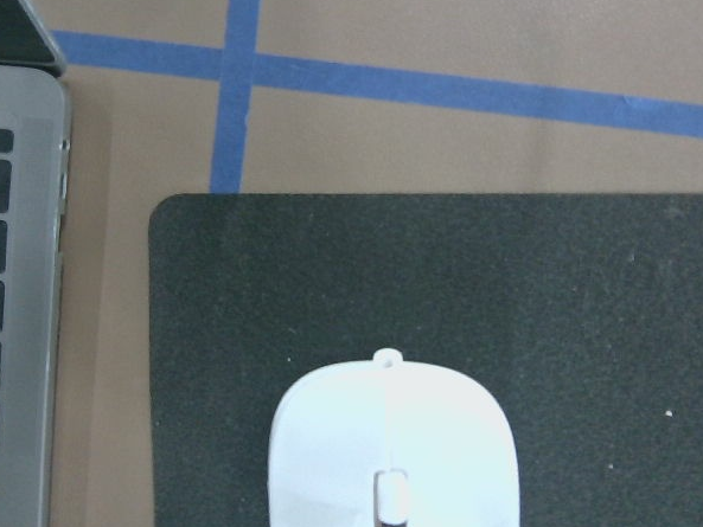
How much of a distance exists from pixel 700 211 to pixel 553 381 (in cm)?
7.0

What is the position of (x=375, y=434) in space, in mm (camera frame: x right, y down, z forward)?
(6, 44, 141)

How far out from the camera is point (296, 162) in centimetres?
17.4

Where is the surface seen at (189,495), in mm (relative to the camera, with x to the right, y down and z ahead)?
(-53, 76, 181)

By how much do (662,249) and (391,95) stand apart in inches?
3.82

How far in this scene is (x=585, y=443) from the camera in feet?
0.58

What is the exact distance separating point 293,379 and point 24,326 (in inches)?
3.36

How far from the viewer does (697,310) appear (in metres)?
0.17

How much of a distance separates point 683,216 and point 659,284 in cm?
2.2

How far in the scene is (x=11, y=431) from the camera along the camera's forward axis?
173mm

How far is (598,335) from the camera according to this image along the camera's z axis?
174mm

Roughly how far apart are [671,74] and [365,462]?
148mm

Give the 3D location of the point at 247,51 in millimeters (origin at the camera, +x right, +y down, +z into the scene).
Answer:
(-33, -67, 172)

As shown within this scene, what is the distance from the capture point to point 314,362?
0.581ft

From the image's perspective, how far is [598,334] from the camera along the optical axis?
174 millimetres

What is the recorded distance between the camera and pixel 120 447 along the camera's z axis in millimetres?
181

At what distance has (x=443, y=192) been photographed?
0.17 m

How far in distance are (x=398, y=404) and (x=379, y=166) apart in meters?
0.07

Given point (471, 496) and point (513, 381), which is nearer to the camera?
point (471, 496)

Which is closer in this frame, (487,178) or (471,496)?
(471,496)
